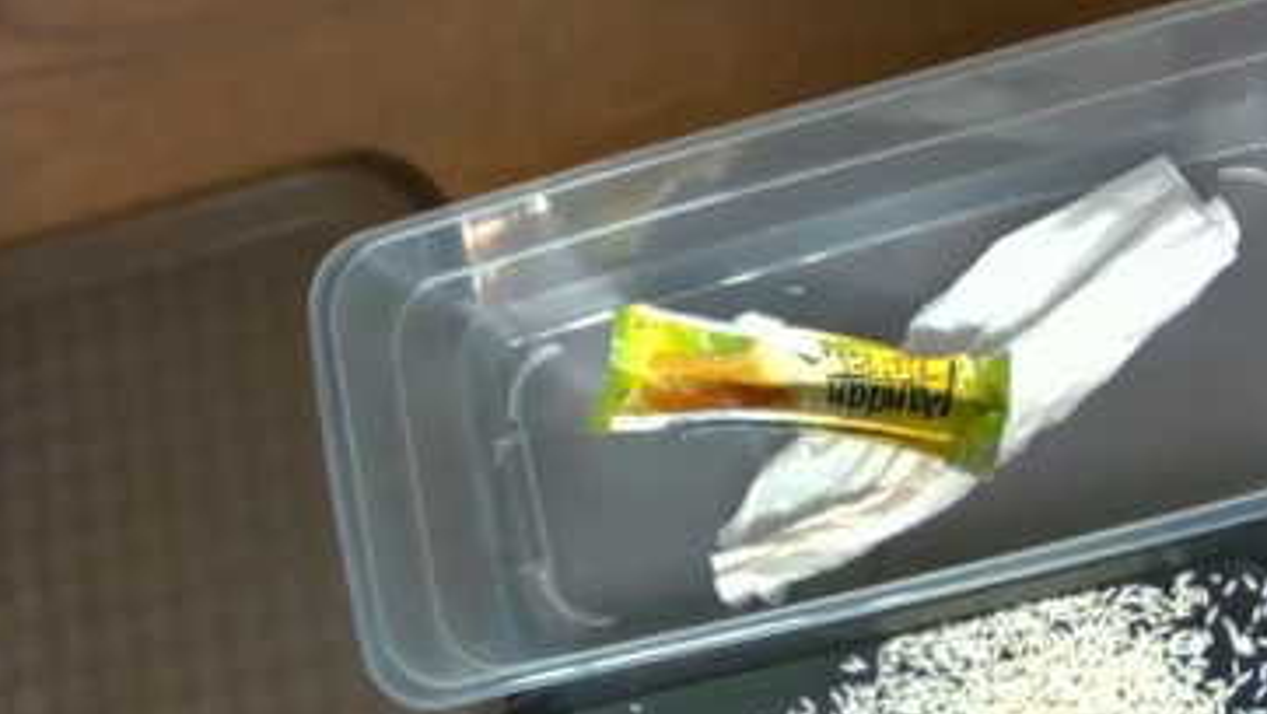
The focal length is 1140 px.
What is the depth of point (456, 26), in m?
0.44
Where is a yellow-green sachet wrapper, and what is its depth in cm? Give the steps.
Pixel: (701, 372)
Edges: (611, 367), (1005, 408)
Apparent size = √((1005 − 611)² + (408 − 367)²) = 396 px
True size ≈ 12.8 cm
Distance = focal length × true size ÷ apparent size = 1140 × 12.8 ÷ 396 = 36.8 cm
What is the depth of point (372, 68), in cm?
44.1
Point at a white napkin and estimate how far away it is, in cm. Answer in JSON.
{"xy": [1072, 288], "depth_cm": 36.4}
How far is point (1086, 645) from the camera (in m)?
0.37
